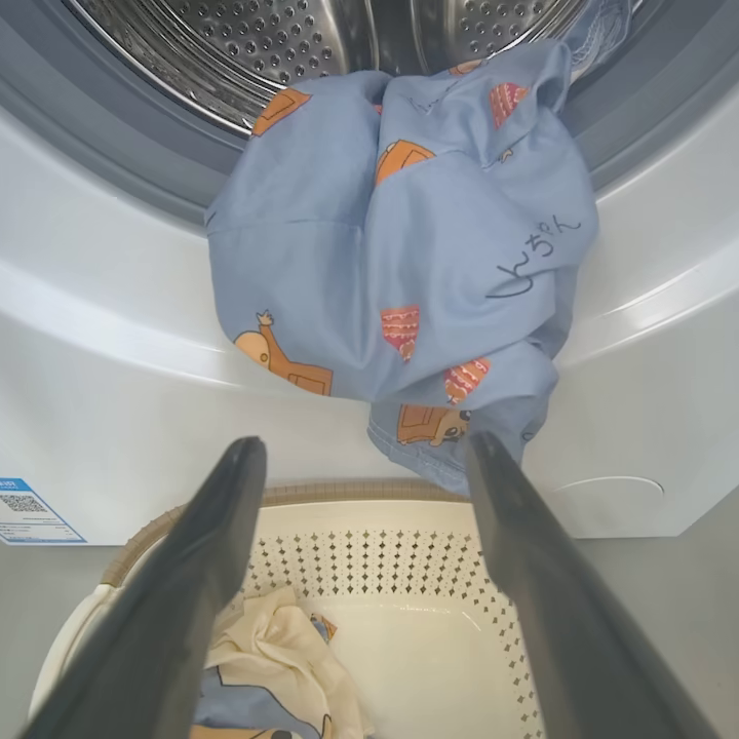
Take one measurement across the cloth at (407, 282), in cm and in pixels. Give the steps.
Physical size ≈ 13.8 cm
Edge pixels: (218, 314), (585, 253)
Size in pixels = √((585 − 218)² + (314 − 253)²) = 372 px
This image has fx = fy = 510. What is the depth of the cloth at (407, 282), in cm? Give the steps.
Depth = focal length × physical size / size in pixels = 510 × 13.8 / 372 = 18.9 cm
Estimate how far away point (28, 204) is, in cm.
20.7
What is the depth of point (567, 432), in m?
0.315
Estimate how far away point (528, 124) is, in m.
0.189
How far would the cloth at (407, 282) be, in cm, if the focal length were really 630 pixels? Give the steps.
Depth = focal length × physical size / size in pixels = 630 × 13.8 / 372 = 23.4 cm
